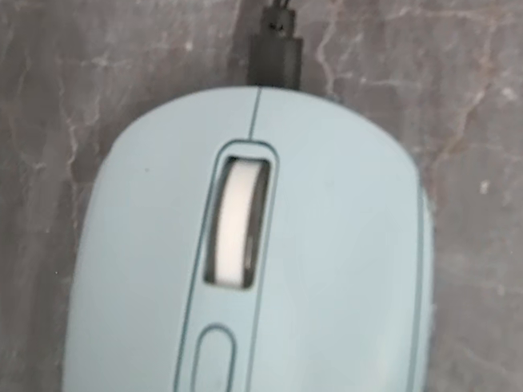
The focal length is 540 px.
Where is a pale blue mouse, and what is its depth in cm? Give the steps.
Location: (244, 307)
Endpoints: (65, 344), (429, 344)
Span in pixels = 429 - 65 = 364 px
Real span: about 5.4 cm
Distance from the camera = focal length * real span / span in pixels = 540 * 5.4 / 364 = 8.0 cm
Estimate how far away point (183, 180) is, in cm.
8.5
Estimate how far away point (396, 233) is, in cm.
8.0
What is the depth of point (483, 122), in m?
0.10
